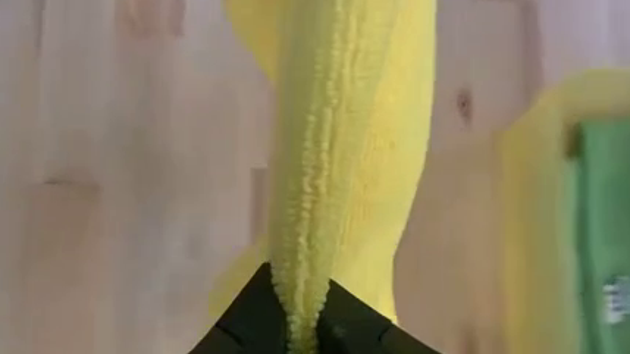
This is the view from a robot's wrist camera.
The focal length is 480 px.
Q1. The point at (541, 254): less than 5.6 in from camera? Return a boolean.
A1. false

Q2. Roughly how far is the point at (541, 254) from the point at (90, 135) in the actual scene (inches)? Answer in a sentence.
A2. The distance from the point at (541, 254) to the point at (90, 135) is 10.8 in.

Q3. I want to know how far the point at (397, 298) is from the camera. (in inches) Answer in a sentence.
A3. The point at (397, 298) sits 11.1 in from the camera.

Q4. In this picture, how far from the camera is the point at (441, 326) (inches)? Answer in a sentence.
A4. The depth of the point at (441, 326) is 11.2 in.

